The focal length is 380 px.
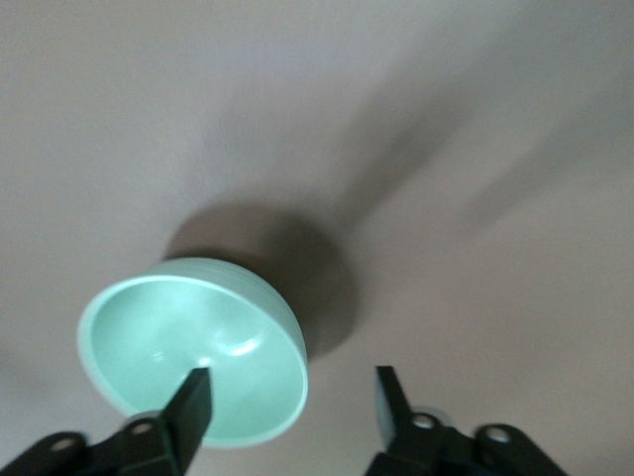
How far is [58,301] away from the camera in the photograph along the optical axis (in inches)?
10.93

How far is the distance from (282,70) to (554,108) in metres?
0.133

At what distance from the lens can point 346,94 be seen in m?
0.191

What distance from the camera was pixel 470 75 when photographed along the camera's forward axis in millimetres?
181

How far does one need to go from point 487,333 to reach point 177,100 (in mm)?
232

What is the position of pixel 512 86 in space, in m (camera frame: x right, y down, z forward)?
(0.092, -0.073, 0.181)

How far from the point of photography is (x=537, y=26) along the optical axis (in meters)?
0.168

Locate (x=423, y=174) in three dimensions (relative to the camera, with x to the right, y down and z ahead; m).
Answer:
(0.056, -0.035, 0.205)

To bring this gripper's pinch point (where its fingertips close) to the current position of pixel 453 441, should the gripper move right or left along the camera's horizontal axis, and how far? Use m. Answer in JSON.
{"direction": "right", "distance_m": 0.049}

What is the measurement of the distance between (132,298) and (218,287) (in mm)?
73

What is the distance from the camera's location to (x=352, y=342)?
264 millimetres

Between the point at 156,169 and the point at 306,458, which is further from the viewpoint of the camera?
the point at 306,458

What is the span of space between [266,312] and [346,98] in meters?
0.115

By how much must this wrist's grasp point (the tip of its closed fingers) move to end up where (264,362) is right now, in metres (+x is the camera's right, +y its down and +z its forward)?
(-0.026, 0.022, 0.092)

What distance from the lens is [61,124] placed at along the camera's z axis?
0.214 meters

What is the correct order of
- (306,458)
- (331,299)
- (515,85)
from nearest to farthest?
1. (515,85)
2. (331,299)
3. (306,458)

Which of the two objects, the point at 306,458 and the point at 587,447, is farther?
the point at 306,458

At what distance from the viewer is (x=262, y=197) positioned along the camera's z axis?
8.73 inches

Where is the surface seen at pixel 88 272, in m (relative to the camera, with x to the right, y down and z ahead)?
(-0.159, 0.022, 0.262)

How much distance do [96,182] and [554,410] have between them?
339mm

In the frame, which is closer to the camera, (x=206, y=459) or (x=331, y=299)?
(x=331, y=299)

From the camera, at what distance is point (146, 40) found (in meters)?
0.189

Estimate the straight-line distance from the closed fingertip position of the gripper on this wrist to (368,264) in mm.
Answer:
93

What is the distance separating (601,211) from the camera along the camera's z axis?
20.2cm

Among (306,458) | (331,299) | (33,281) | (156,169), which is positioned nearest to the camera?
(156,169)

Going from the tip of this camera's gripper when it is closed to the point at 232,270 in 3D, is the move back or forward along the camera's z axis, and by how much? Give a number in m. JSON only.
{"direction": "forward", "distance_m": 0.053}

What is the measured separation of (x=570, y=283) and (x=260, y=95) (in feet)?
0.673
